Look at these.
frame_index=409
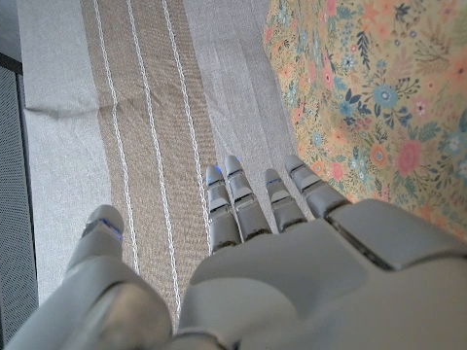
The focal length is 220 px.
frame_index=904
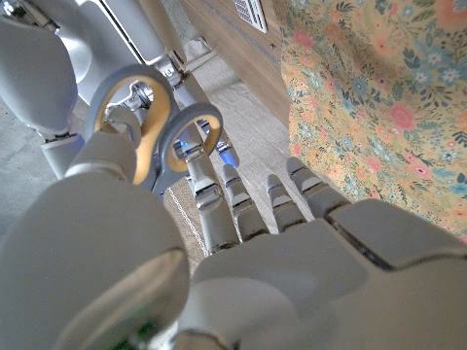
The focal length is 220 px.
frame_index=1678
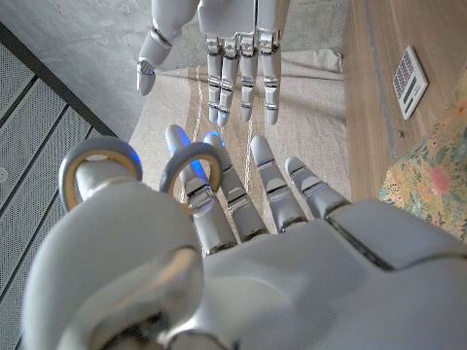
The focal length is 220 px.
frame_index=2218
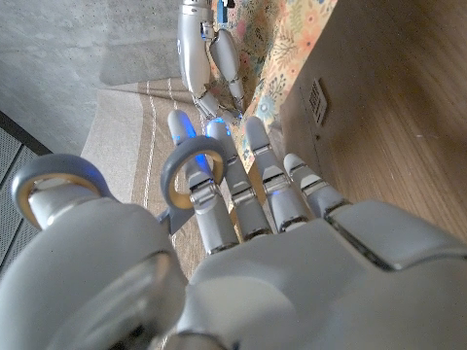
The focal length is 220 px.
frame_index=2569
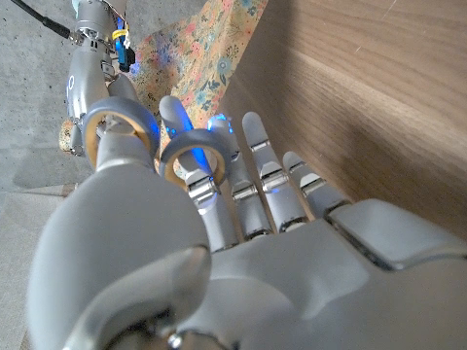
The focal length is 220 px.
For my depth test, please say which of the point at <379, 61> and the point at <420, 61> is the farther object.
The point at <379, 61>
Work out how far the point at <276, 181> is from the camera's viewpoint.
11.2 centimeters
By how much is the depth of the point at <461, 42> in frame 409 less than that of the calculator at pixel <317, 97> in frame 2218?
36.2 centimeters
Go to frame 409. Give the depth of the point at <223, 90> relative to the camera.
58.9 centimeters
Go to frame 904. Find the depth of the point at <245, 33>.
47.6 centimeters
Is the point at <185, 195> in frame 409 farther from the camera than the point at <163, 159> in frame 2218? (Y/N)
N
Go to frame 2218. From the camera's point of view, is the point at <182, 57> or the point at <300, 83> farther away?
The point at <300, 83>
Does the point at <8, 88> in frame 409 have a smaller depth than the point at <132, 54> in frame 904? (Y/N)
N
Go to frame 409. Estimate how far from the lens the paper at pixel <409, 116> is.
14.8 centimeters
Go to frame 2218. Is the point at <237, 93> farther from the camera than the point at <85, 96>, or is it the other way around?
The point at <85, 96>
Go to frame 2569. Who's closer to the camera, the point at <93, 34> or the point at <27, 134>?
The point at <93, 34>
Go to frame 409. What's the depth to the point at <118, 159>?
62.0 centimeters
